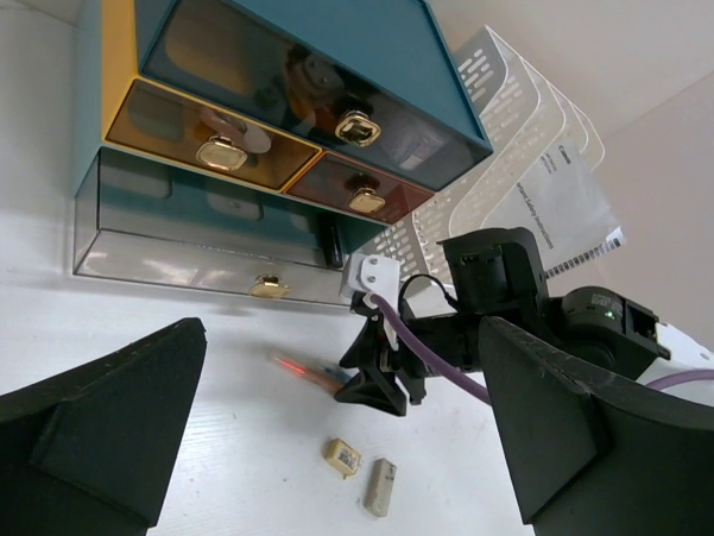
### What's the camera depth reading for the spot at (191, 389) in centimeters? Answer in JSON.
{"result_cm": 14}

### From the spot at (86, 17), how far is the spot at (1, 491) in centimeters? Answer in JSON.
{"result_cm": 52}

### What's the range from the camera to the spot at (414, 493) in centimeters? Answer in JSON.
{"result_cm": 51}

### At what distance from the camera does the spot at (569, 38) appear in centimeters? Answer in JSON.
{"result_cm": 66}

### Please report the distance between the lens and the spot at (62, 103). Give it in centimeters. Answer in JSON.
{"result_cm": 44}

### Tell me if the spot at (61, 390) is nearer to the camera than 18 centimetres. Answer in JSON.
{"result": true}

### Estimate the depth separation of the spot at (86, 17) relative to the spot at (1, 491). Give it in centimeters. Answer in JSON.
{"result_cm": 39}

